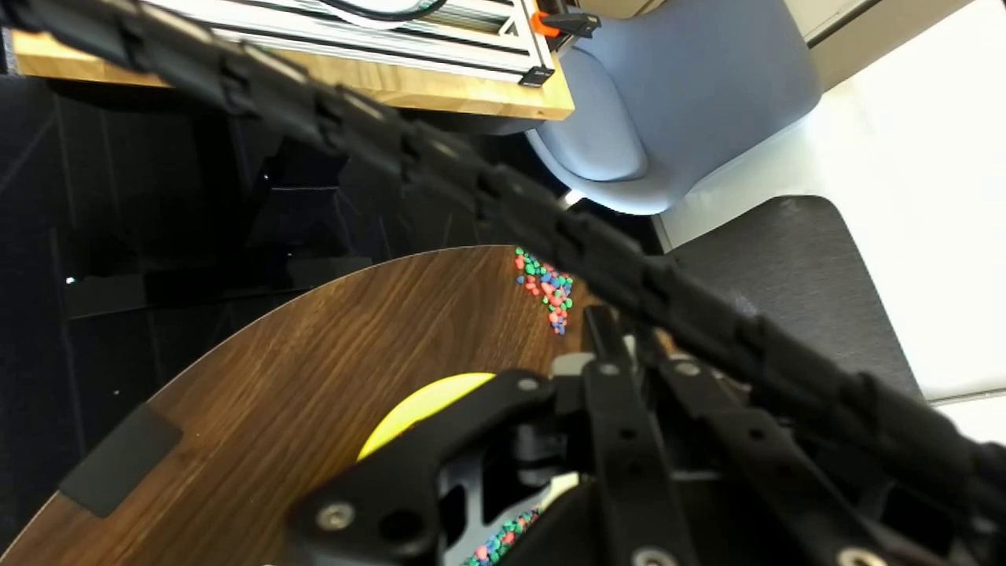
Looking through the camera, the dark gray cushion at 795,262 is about 1.48 metres away.
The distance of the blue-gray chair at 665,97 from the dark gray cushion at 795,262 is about 0.64 metres.
